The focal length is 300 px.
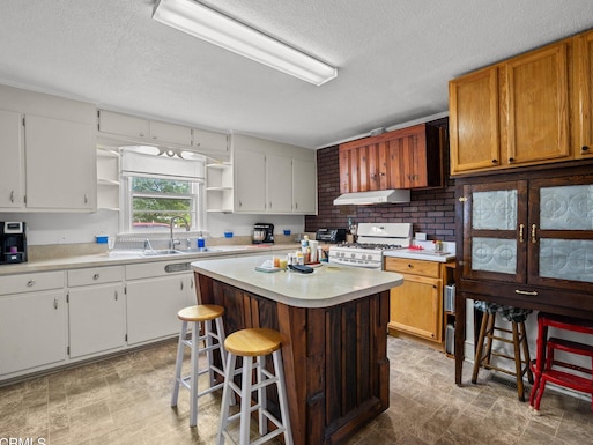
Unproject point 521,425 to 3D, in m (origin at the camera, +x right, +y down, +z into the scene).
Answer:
(1.45, 1.31, 1.88)

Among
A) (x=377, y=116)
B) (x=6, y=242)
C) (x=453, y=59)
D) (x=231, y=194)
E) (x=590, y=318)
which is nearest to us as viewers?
(x=590, y=318)

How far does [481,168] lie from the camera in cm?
221

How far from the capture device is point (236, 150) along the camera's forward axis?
430cm

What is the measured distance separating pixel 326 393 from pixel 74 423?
172 cm

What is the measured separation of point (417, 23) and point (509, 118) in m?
0.94

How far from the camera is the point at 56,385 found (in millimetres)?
2606

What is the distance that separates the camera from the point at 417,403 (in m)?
2.16

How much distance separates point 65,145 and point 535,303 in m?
4.24

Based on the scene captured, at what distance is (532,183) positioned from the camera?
2000 mm

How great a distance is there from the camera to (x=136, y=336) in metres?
3.19

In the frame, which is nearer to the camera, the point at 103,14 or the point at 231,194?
the point at 103,14

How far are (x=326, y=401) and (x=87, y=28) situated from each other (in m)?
2.75

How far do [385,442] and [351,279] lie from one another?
98 cm

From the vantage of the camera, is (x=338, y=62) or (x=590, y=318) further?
(x=338, y=62)

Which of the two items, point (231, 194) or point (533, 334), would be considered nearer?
point (533, 334)

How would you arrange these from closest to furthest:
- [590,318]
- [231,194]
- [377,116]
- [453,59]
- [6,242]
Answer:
[590,318], [453,59], [6,242], [377,116], [231,194]

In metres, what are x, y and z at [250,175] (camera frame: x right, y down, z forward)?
(-0.66, -0.70, 4.45)

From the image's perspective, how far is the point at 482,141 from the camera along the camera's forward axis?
2.21m

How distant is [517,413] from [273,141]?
417cm

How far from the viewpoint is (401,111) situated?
342 centimetres

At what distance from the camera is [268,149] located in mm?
4653

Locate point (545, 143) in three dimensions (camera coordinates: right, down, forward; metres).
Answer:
(1.66, -0.52, 1.92)
